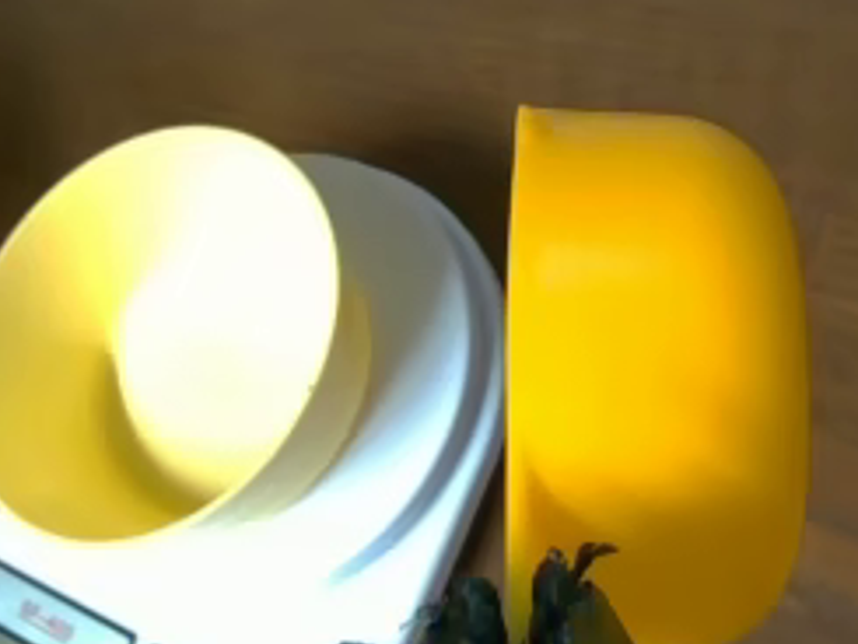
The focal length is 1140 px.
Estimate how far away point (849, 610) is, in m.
0.30
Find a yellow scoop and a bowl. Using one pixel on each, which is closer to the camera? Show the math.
Yellow scoop: at (656, 313), depth ≈ 11.1 cm
Bowl: at (166, 355), depth ≈ 34.5 cm
Depths: 11.1 < 34.5
Answer: yellow scoop
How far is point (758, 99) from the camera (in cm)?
36.7
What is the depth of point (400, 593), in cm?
31.5
